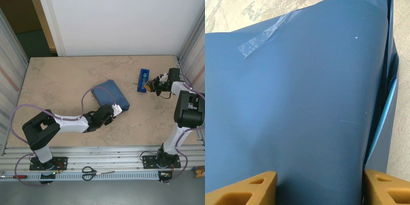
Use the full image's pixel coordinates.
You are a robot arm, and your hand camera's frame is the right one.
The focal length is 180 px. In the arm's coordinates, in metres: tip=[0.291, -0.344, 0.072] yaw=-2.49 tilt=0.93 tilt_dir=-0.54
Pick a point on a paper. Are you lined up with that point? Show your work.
Paper: at (288, 94)
Spot straight below the gripper: (319, 179)
Error right in the image ≈ -0.012 m
Error up in the image ≈ 0.043 m
Image right, in the arm's axes = (cos(yaw), sin(yaw)) = (cos(-2.49), sin(-2.49)) = (-0.795, -0.606)
Image up, in the arm's axes = (-sin(yaw), cos(yaw)) = (0.606, -0.795)
Move = error right × image right + error up × image up = -0.012 × (-0.795, -0.606) + 0.043 × (0.606, -0.795) = (0.036, -0.027) m
New position = tip + move = (0.291, -0.344) + (0.036, -0.027) = (0.327, -0.371) m
Distance to move = √(0.036² + (-0.027)²) = 0.045 m
Lined up (within 0.02 m)? 0.045 ≥ 0.02, so no
